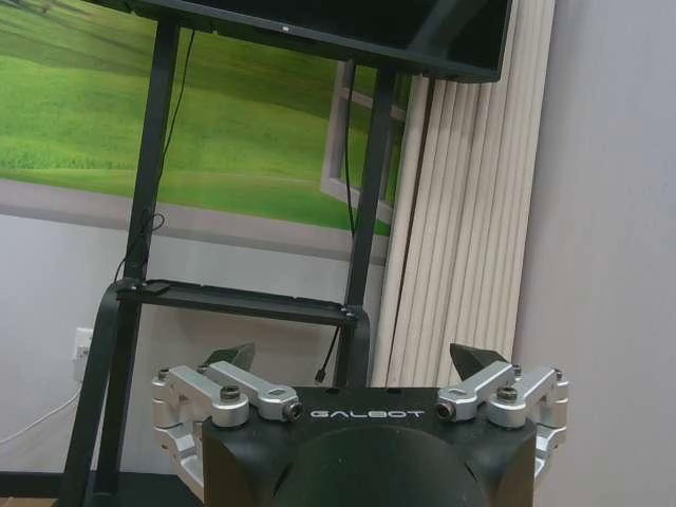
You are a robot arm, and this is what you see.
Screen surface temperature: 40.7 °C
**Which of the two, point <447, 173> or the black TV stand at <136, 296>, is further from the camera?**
Point <447, 173>

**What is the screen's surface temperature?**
40.7 °C

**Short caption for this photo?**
Robot gripper facing a TV stand

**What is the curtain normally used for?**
Blocking light and giving privacy

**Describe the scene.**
A black and silver gripper points toward a black stand holding a screen. Behind it are a green landscape picture on the wall and a beige curtain. A plain pale wall fills the right side.

